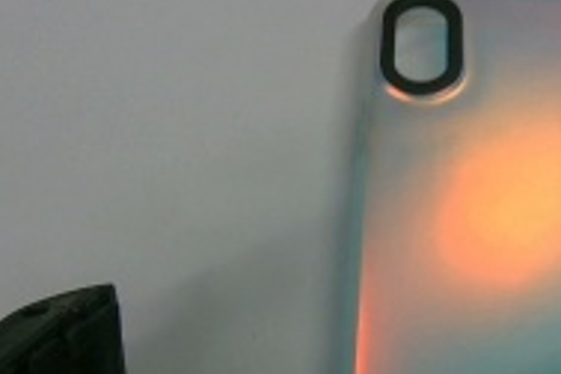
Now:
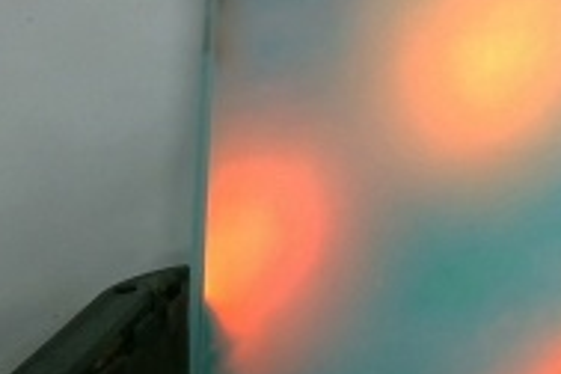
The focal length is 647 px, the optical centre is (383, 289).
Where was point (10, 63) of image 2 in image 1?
[233, 155]
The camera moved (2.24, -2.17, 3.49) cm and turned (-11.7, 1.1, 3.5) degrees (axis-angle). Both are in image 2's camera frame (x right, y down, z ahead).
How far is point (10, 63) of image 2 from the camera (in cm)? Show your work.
Match in image 1: (233, 155)
Lens distortion: small
With the camera's turn undone = (233, 155) rotated by (11.7, -1.1, -3.5) degrees = (197, 19)
Disparity in x = 197 − 10 = 187 px
Pixels from centre = 197 − 383 = -186 px
Depth = (focal length × move right − pixels from centre × move ahead) / disparity = (647 × 2.24 − (-186) × 3.49) / 187 = (1449.28 − (-649.14)) / 187 = 2098.42 / 187 = 11.2 cm
